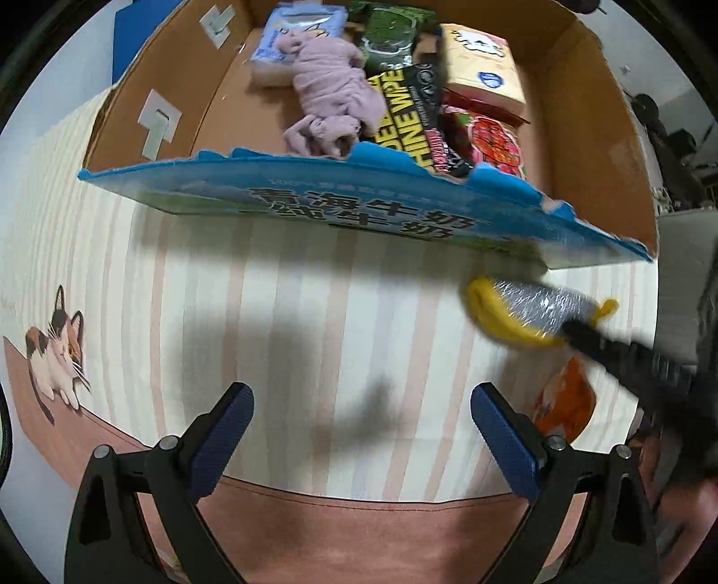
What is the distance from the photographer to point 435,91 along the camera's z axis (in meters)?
0.140

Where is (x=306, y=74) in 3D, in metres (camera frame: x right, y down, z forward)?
(-0.037, -0.148, 0.128)

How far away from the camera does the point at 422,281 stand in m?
0.197

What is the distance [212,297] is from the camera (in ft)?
0.629

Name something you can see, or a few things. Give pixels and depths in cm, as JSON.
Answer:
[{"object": "orange packet", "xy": [566, 400], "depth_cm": 17.4}, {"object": "pink cloth", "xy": [332, 95], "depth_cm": 13.2}, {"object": "cardboard box", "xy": [359, 211], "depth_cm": 14.4}, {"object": "wipes pack", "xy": [413, 117], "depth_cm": 14.2}]

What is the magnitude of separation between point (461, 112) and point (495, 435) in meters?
0.192

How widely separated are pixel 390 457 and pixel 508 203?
201 mm

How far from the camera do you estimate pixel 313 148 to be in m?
0.149

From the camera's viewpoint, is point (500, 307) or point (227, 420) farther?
point (500, 307)

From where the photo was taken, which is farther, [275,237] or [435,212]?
[275,237]

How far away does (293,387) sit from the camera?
0.196 m

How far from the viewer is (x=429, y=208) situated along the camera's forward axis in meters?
0.119

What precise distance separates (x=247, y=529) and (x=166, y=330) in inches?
8.79

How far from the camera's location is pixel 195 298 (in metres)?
0.191

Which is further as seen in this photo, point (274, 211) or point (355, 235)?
point (355, 235)

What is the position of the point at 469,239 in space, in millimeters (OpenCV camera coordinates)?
(69, -43, 167)

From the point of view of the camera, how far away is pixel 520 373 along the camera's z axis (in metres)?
0.204

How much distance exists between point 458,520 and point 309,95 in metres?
0.389
